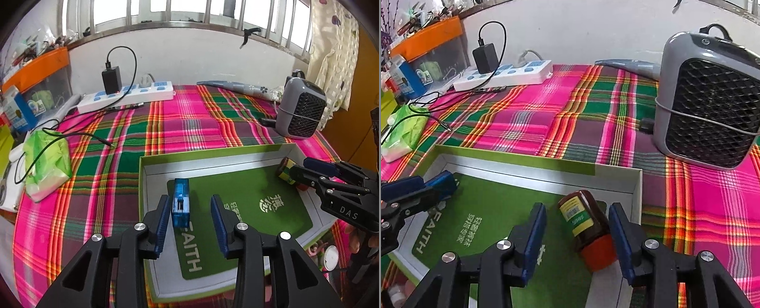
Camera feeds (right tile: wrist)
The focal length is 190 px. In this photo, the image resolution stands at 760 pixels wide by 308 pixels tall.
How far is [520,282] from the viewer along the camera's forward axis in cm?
6.4

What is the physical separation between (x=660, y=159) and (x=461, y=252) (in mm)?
219

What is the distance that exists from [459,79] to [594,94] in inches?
13.87

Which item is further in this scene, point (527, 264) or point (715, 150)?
point (715, 150)

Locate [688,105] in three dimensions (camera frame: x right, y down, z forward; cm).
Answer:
(10.0, -4.2, 13.6)

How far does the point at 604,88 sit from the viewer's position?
313mm

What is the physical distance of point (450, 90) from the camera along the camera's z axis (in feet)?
1.43

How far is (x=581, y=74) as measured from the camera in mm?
364

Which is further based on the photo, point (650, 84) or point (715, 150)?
point (650, 84)

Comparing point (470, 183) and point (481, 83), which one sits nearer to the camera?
point (470, 183)

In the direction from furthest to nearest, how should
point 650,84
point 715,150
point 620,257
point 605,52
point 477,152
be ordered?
point 605,52
point 650,84
point 477,152
point 715,150
point 620,257

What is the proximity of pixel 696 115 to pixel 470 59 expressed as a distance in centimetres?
73.6

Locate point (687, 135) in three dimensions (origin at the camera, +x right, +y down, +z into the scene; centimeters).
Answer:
(10.7, -1.8, 15.1)

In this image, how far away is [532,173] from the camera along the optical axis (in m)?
0.18

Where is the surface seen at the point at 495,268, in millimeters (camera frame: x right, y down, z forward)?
(-30, 45, 61)

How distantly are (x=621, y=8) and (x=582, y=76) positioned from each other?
246 mm

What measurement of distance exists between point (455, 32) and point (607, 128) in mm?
612

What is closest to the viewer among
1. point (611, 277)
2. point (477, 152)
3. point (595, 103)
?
point (611, 277)

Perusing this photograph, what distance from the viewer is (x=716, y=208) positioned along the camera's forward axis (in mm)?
138

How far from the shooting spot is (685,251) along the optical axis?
0.12 meters

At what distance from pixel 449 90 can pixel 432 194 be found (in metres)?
0.43

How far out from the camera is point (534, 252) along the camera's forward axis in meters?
0.08

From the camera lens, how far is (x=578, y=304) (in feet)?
0.34
